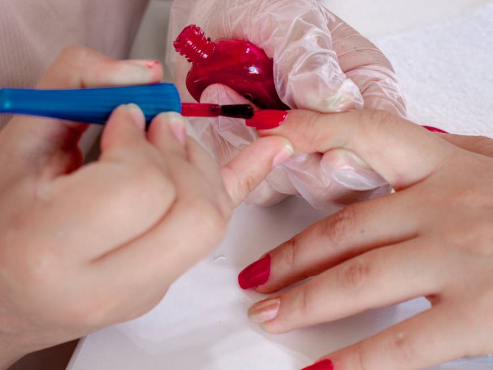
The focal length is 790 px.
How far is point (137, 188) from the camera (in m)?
0.207
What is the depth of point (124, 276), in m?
0.210
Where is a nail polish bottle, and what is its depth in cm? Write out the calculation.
Pixel: (228, 67)
Endpoints: (175, 41), (288, 108)
Apparent size = sqrt((288 - 175)^2 + (108 - 41)^2) = 131 px
Actual size: about 4.7 cm
Distance = focal length * actual size / apparent size = 790 * 4.7 / 131 = 28.3 cm
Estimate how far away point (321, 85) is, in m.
0.268
